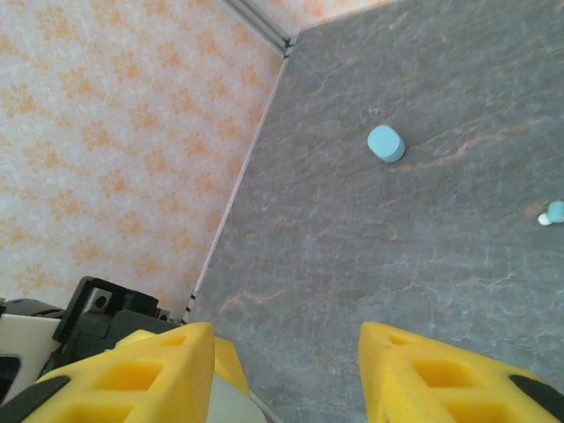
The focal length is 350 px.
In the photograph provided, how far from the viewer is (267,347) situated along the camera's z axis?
0.553m

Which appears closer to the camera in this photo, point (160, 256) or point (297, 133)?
point (297, 133)

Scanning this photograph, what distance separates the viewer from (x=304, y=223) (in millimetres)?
585

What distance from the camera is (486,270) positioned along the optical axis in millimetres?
371

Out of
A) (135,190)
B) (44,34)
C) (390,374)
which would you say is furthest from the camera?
(135,190)

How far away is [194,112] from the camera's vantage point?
0.763 m

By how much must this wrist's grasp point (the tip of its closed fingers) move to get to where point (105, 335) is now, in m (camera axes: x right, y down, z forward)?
(-0.085, 0.024, 0.066)

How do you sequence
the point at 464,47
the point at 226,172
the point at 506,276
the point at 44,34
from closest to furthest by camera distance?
1. the point at 506,276
2. the point at 464,47
3. the point at 44,34
4. the point at 226,172

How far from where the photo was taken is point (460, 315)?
14.77 inches

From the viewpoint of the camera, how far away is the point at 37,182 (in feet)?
1.963

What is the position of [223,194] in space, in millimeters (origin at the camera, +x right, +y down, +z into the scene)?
(-152, -35, 843)

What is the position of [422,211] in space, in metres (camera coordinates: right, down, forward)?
(0.177, 0.004, 0.445)

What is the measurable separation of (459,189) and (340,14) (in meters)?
0.484

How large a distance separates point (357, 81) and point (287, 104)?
0.175 meters

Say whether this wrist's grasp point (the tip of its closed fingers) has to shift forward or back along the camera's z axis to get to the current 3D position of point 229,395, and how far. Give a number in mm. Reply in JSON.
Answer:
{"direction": "forward", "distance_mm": 32}

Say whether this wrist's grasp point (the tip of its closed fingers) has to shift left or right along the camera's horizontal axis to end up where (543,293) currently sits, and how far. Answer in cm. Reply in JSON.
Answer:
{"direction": "right", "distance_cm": 25.0}

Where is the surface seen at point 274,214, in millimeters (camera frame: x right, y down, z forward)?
(-21, 11, 647)

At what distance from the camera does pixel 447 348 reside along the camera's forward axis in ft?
0.242

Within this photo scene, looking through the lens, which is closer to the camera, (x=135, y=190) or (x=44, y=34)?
(x=44, y=34)

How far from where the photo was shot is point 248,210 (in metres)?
0.708

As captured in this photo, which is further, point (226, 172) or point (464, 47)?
point (226, 172)

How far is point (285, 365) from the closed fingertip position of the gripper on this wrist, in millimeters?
469

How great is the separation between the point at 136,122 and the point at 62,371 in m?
0.702

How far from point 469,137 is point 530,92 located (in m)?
0.078

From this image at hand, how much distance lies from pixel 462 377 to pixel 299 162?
1.934 ft

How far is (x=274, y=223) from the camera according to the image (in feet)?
2.095

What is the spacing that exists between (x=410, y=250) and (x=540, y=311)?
148mm
